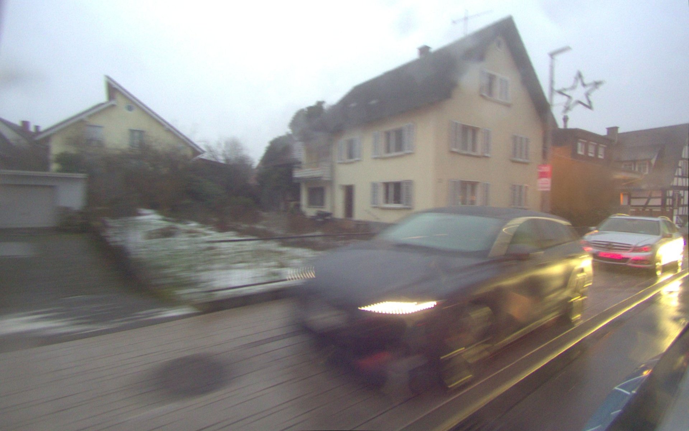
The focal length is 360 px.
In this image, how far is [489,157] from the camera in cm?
1701

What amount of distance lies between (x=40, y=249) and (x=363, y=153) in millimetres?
14113

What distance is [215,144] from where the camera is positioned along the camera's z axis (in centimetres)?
3240

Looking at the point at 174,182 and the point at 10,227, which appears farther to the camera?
the point at 174,182

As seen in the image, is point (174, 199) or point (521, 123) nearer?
point (521, 123)

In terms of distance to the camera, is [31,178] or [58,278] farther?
[31,178]

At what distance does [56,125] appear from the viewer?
3249 centimetres

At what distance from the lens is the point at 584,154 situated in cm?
2281

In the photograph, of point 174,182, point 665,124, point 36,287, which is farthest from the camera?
point 665,124

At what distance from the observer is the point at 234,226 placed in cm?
1604

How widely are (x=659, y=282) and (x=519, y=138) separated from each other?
11998mm

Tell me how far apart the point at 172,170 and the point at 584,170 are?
25.4 m

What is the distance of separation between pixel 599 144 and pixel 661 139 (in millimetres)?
11794

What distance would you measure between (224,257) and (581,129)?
2314 cm

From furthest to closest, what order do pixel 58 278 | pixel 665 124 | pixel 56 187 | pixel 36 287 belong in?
1. pixel 665 124
2. pixel 56 187
3. pixel 58 278
4. pixel 36 287

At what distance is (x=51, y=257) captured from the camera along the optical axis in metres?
10.9

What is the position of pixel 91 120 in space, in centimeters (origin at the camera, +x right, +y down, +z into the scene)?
(-2387, -839, 3422)

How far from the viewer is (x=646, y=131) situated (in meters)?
31.8

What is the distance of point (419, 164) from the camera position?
15.8 m

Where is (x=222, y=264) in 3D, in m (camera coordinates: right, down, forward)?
(-2.47, 1.09, 7.50)

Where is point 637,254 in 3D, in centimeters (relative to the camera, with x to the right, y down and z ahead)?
(733, 102, 879)

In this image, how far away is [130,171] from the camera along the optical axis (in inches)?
979

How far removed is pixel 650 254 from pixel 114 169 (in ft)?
97.0
